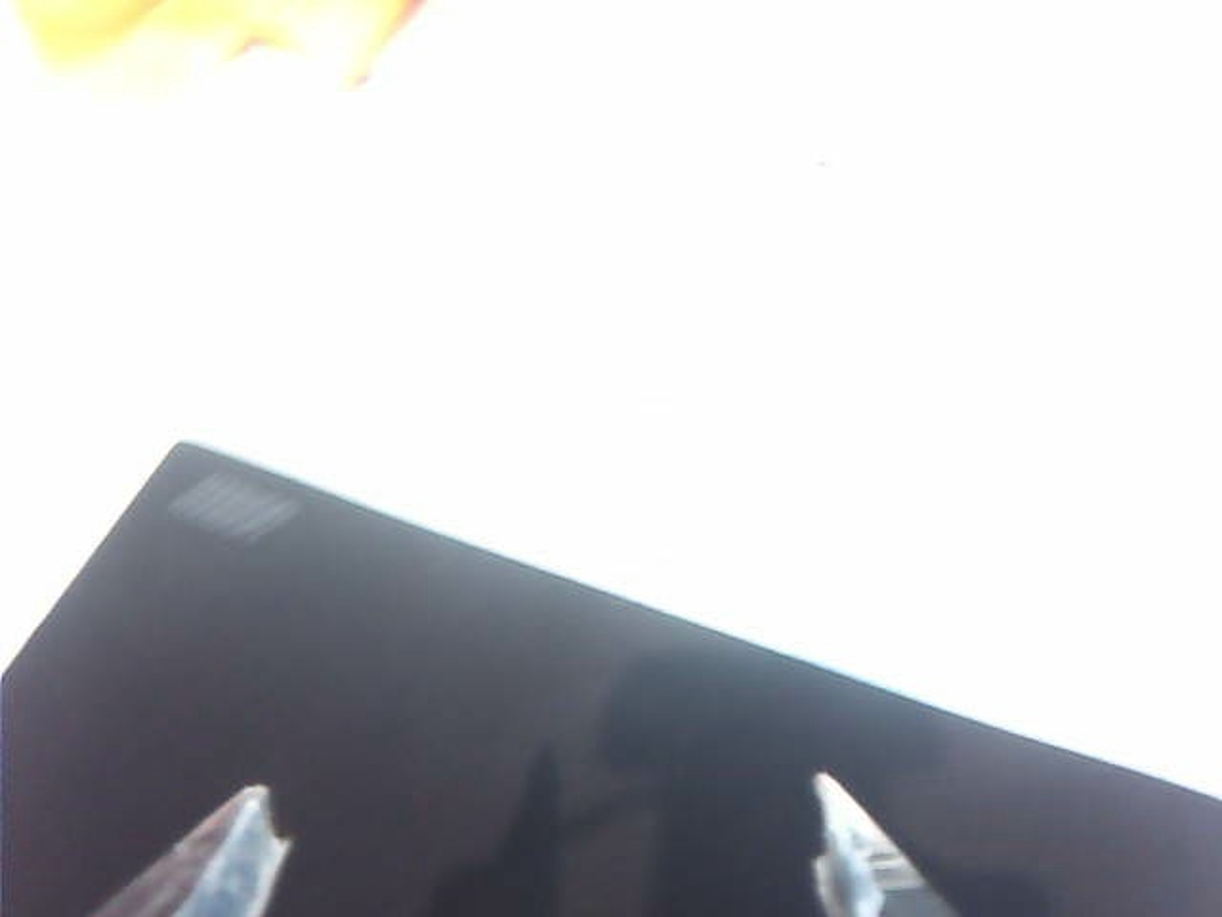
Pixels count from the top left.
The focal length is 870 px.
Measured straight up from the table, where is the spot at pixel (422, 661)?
Around 0.000 m
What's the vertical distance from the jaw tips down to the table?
Around 0.148 m
